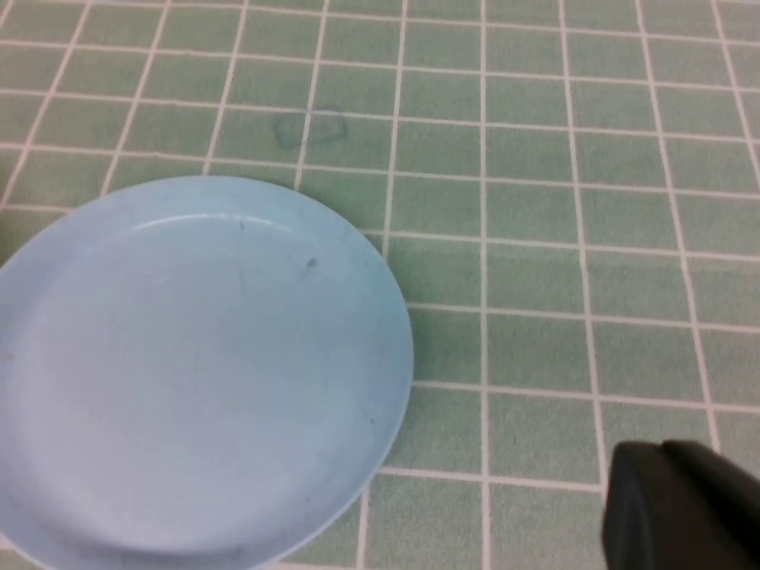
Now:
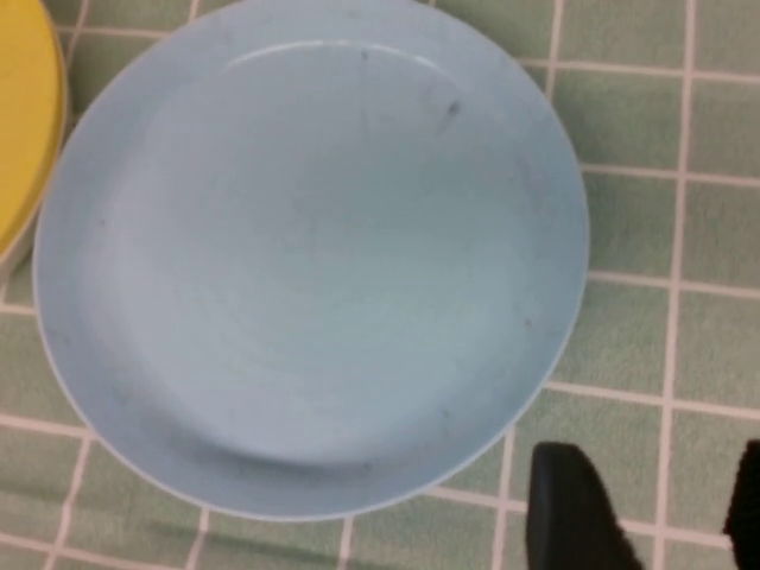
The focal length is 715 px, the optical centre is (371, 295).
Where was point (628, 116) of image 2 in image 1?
[442, 269]
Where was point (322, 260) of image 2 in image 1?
[205, 380]
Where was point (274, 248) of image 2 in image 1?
[164, 372]
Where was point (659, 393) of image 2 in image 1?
[478, 472]
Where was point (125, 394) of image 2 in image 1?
[20, 500]
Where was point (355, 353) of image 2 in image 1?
[232, 454]
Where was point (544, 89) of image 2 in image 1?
[380, 250]
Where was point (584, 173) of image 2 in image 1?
[411, 309]
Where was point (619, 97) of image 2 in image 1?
[435, 256]
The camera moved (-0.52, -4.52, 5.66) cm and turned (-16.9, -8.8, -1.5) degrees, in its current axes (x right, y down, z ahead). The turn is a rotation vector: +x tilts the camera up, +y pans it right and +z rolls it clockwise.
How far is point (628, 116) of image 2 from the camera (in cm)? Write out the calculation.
In image 1: (442, 269)
Lens distortion: small
Corrected for the turn = (442, 269) rotated by (16.9, 8.8, 1.5) degrees = (567, 48)
Shift in y = 48 - 116 = -68 px
Pixels from centre = 48 - 295 = -247 px
Depth = (focal length * move down - pixels from centre * move ahead) / shift = (715 * (-4.52) - (-247) * 5.66) / (-68) = (-3231.8 - (-1398.02)) / (-68) = -1833.78 / (-68) = 27.0 cm
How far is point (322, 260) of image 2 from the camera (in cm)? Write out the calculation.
In image 1: (205, 380)
Lens distortion: small
Corrected for the turn = (205, 380) rotated by (16.9, 8.8, 1.5) degrees = (318, 165)
Shift in y = 165 - 260 = -95 px
Pixels from centre = 165 - 295 = -130 px
Depth = (focal length * move down - pixels from centre * move ahead) / shift = (715 * (-4.52) - (-130) * 5.66) / (-95) = (-3231.8 - (-735.8)) / (-95) = -2496 / (-95) = 26.3 cm
